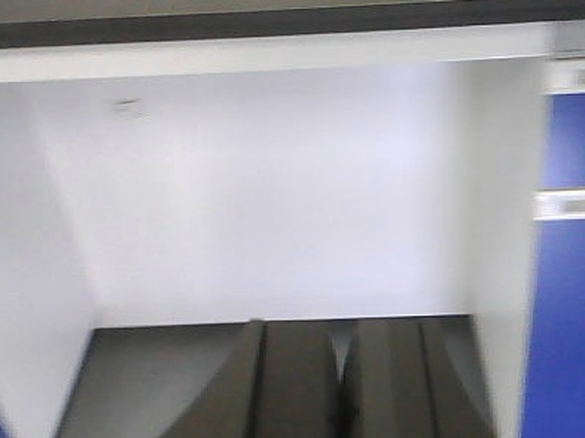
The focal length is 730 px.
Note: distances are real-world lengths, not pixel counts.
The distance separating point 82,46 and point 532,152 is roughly 45 cm.
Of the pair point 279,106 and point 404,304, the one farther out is point 404,304.
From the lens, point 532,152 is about 75 cm away.
